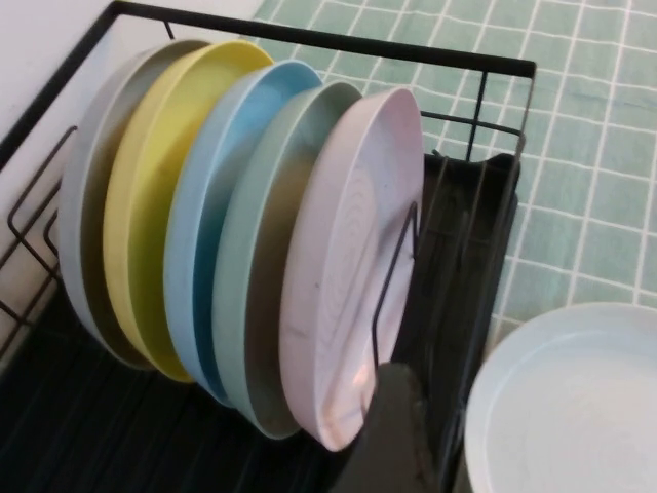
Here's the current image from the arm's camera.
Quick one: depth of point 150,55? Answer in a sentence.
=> Point 150,55 has a depth from the camera of 315 mm.
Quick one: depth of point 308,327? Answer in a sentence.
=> Point 308,327 has a depth from the camera of 256 mm.
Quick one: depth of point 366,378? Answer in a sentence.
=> Point 366,378 has a depth from the camera of 362 mm.
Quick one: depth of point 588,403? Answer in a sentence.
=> Point 588,403 has a depth from the camera of 388 mm.
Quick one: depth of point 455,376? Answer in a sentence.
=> Point 455,376 has a depth from the camera of 396 mm.
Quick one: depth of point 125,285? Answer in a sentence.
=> Point 125,285 has a depth from the camera of 284 mm.
